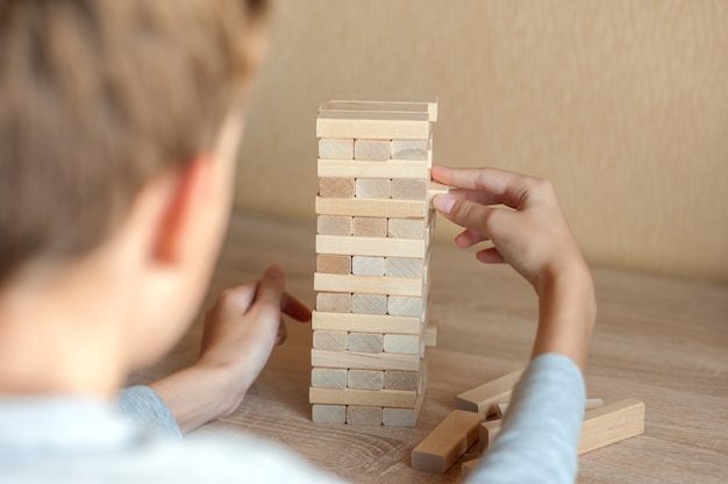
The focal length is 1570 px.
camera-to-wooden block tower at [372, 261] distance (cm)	108.9
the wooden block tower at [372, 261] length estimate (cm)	22.5
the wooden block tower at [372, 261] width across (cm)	7.8
